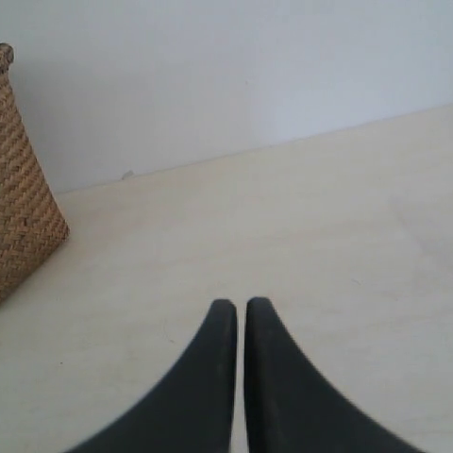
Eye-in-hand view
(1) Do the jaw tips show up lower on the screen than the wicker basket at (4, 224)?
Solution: Yes.
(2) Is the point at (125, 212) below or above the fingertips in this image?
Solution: The point at (125, 212) appears above the fingertips in the image.
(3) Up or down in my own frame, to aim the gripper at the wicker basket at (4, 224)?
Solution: In the end effector's frame, pointing straight at the wicker basket at (4, 224) requires the gripper to move down.
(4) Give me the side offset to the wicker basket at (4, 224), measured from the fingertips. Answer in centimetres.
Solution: The sideways correction needed to align the end effector with the wicker basket at (4, 224) is 24.3 centimetres to the left.
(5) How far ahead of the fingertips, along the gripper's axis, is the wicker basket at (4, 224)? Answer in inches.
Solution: In the pointing direction, the distance still to close between the jaws and the wicker basket at (4, 224) is 13.9 inches.
